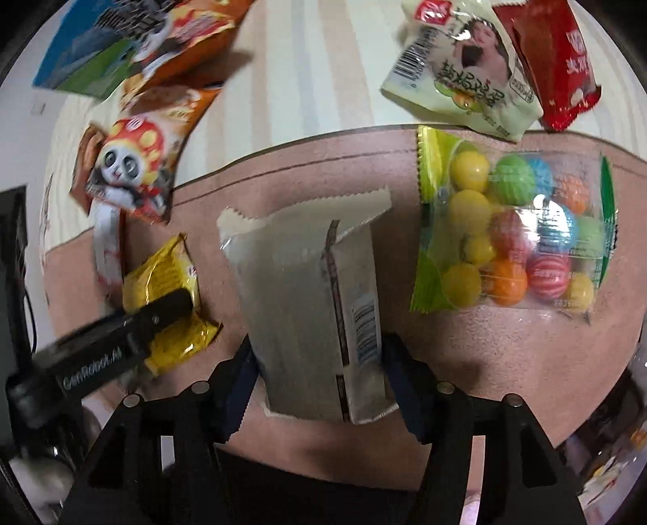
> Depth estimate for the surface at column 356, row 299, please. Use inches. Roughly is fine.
~3 in
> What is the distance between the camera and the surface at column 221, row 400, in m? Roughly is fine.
~0.07 m
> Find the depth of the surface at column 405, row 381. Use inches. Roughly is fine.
~3 in
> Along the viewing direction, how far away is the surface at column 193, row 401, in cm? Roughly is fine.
~6 cm
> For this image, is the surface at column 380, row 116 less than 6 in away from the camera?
yes
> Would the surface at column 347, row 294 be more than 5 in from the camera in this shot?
no
